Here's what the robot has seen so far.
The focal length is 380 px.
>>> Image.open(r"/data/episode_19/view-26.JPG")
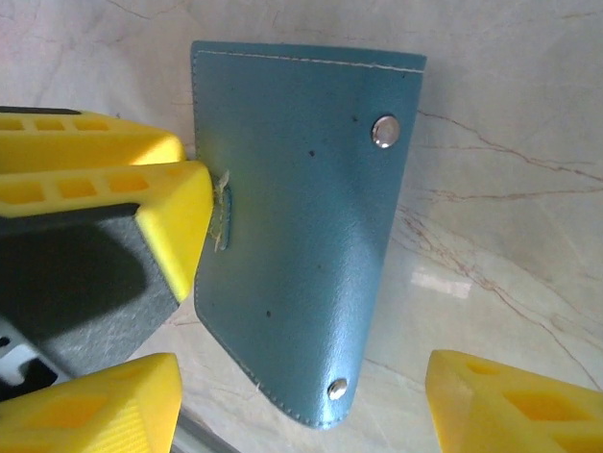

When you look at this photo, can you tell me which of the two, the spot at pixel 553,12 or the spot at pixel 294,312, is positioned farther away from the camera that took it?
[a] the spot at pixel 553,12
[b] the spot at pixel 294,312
[b]
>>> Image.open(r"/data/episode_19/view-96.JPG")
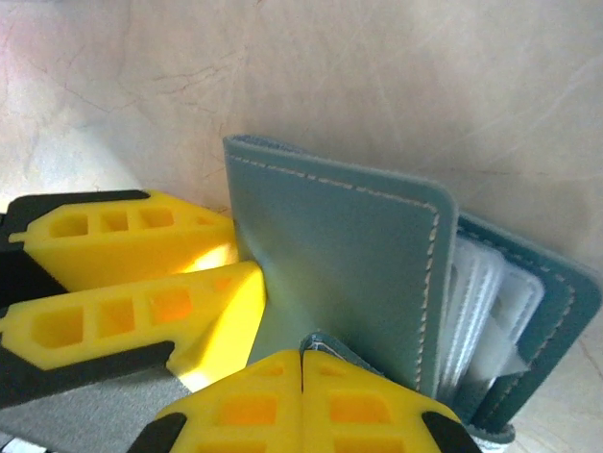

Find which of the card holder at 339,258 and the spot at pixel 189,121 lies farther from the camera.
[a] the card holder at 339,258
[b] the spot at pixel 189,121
[b]
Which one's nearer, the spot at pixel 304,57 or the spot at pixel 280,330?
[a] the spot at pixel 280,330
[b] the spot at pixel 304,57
[b]
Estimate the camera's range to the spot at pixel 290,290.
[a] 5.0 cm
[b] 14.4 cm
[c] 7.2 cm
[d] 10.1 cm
[d]
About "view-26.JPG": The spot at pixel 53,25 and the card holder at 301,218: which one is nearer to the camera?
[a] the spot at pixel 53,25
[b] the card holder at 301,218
[b]
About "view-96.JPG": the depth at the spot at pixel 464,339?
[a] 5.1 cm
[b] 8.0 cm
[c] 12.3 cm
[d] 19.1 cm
[b]
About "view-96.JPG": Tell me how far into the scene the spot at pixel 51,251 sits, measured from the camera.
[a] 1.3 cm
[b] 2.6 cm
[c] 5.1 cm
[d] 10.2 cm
[d]
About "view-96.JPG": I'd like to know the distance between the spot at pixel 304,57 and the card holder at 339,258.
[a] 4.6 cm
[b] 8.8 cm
[a]
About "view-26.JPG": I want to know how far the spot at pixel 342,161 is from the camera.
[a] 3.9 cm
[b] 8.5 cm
[b]
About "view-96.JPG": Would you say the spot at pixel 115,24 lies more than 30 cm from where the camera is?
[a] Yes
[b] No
[b]
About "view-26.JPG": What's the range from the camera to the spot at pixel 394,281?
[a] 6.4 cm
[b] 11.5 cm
[b]
